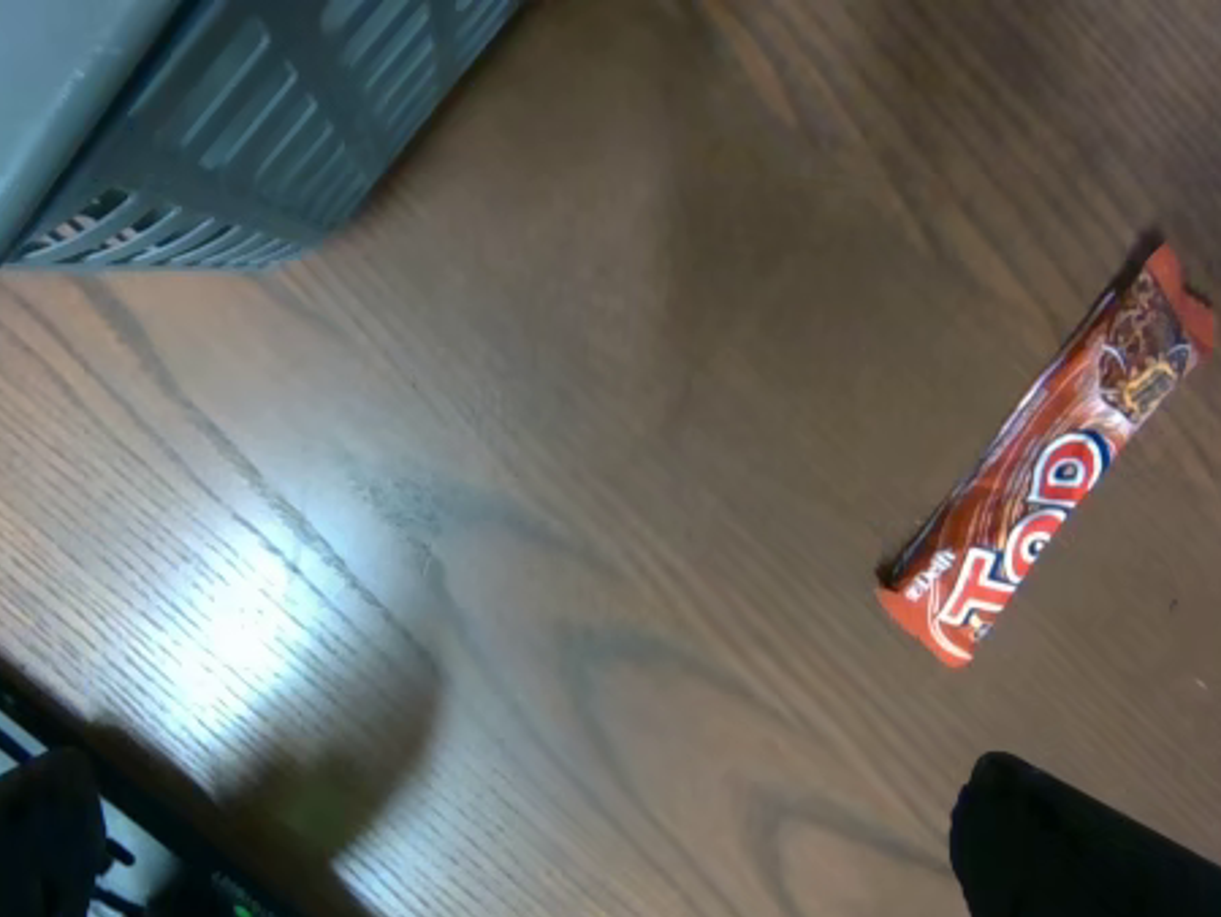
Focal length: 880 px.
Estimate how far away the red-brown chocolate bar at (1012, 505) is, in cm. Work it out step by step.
Real size ≈ 17.6 cm
Opposite edges: (911, 632), (1185, 292)
Size in pixels = sqrt((1185 - 911)^2 + (632 - 292)^2) = 437 px
Depth = focal length * real size / size in pixels = 880 * 17.6 / 437 = 35.4 cm
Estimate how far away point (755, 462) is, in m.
0.370
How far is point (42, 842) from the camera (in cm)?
8.5
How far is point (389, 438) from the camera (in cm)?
37.0
